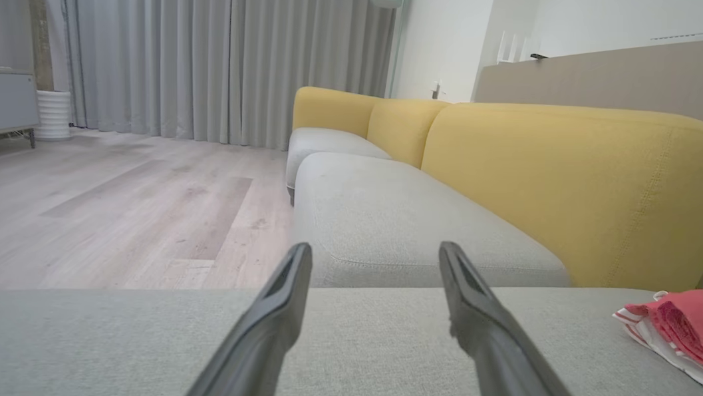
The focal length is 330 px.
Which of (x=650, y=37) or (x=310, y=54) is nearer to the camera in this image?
(x=650, y=37)

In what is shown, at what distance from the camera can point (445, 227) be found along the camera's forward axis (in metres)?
0.680

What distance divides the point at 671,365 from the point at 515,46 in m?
1.795

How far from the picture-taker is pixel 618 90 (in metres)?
0.971

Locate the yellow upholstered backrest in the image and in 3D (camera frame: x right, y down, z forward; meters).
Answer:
[580, 185], at (0.522, -0.031, 0.707)

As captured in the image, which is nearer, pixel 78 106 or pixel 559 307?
pixel 559 307

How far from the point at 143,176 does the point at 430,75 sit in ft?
6.543

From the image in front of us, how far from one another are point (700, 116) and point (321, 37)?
10.445 feet

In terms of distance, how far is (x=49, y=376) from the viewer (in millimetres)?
219

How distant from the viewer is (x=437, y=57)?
231.7 cm

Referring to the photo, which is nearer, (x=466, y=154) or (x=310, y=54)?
(x=466, y=154)

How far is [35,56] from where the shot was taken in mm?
2434

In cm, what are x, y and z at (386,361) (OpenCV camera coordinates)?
(2.9, 13.7, 26.1)

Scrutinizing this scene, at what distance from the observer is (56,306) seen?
1.004 ft

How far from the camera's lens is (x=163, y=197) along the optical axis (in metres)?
1.681

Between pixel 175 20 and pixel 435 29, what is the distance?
7.714 ft

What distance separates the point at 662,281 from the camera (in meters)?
0.619

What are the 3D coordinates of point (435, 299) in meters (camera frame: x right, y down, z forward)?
(0.103, 0.125, 0.383)
